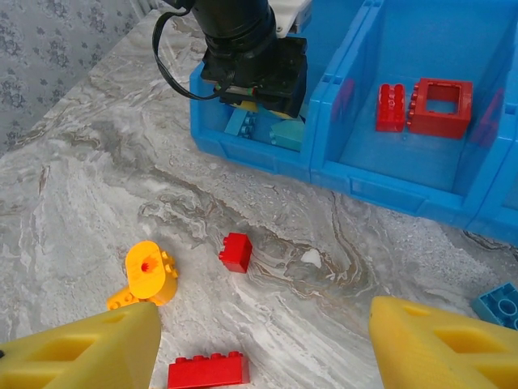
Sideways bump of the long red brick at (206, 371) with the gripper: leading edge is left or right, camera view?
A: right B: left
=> B
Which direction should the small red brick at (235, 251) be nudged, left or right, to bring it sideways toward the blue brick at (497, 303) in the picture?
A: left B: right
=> B
